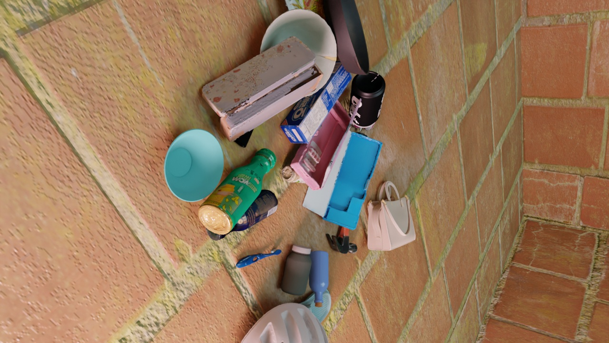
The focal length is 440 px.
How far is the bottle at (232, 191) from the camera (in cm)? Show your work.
Endpoints: (270, 149), (208, 230)
True span ≈ 19.1 cm
Apparent span = √((270 − 208)² + (230 − 149)²) = 102 px
Depth = focal length × true span ÷ apparent span = 440 × 19.1 ÷ 102 = 82.4 cm
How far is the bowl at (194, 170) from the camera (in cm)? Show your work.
Endpoints: (193, 129), (193, 202)
True span ≈ 12.3 cm
Apparent span = 202 − 129 = 73 px
Depth = focal length × true span ÷ apparent span = 440 × 12.3 ÷ 73 = 74.1 cm
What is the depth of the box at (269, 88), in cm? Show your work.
Endpoints: (215, 112), (315, 54)
True span ≈ 21.5 cm
Apparent span = √((315 − 215)² + (112 − 54)²) = 116 px
Depth = focal length × true span ÷ apparent span = 440 × 21.5 ÷ 116 = 81.6 cm
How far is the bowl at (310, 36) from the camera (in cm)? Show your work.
Endpoints: (269, 24), (329, 78)
True span ≈ 16.3 cm
Apparent span = √((329 − 269)² + (78 − 24)²) = 81 px
Depth = focal length × true span ÷ apparent span = 440 × 16.3 ÷ 81 = 88.5 cm
